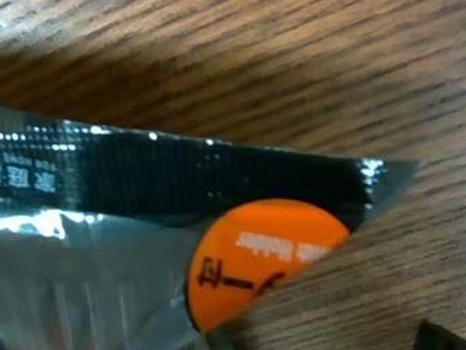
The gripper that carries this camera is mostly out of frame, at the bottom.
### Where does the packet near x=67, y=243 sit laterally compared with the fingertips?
15 mm left

